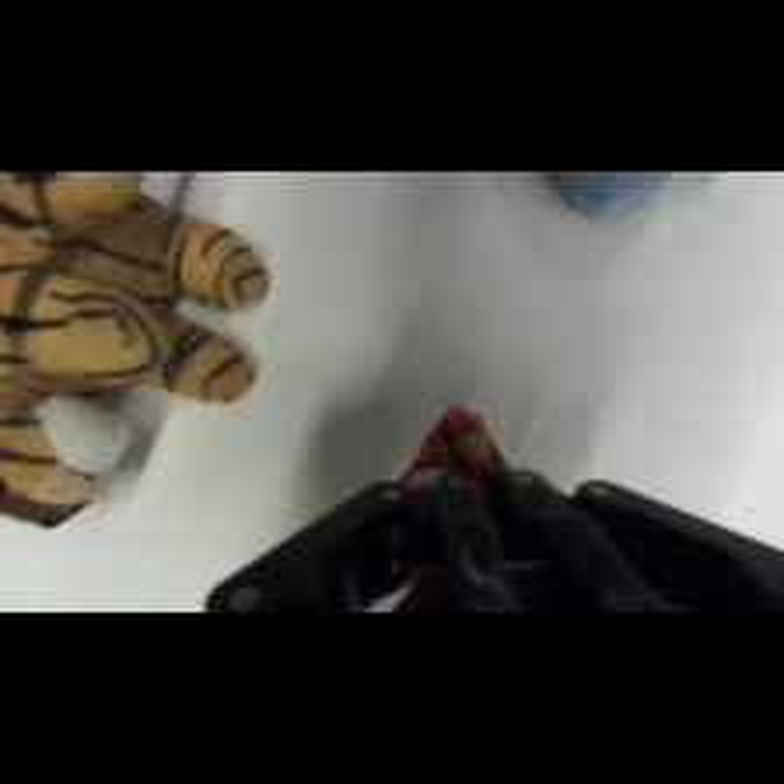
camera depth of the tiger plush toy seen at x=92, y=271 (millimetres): 140
